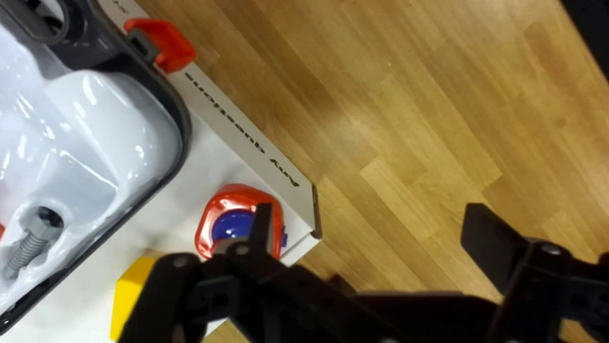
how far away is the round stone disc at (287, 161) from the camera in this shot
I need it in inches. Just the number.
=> not in the image
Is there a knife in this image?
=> no
